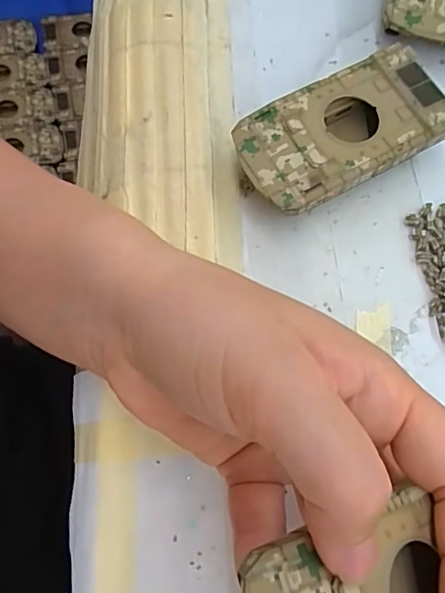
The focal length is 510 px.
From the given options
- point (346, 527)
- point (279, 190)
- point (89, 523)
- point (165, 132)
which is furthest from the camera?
point (165, 132)

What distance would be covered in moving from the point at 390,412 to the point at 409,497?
0.026 m

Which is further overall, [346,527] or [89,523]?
[89,523]

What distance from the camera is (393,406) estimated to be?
146 millimetres

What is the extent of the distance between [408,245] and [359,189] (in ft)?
0.116

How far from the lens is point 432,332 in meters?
0.220

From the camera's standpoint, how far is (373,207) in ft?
0.782

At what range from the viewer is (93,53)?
0.898ft

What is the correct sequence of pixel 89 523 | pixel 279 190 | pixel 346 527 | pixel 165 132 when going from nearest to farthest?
pixel 346 527, pixel 89 523, pixel 279 190, pixel 165 132

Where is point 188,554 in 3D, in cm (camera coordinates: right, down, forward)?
(-1.3, 9.6, 19.1)

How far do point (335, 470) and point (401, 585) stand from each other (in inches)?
2.77

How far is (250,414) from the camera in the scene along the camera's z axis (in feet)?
0.382

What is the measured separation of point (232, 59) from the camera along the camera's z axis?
26.4 centimetres

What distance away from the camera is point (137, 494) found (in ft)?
0.646

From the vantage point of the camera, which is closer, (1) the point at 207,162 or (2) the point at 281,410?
(2) the point at 281,410

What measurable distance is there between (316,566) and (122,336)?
8.1cm

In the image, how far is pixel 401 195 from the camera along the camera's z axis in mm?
240

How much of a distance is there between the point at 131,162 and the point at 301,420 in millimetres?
164

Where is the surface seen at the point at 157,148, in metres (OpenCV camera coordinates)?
(-0.030, -0.069, 0.238)

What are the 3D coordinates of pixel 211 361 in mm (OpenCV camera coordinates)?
(-3, 16, 123)

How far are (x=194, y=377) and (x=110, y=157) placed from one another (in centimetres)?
15.1

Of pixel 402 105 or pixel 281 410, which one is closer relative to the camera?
pixel 281 410

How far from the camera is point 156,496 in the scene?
0.197 metres
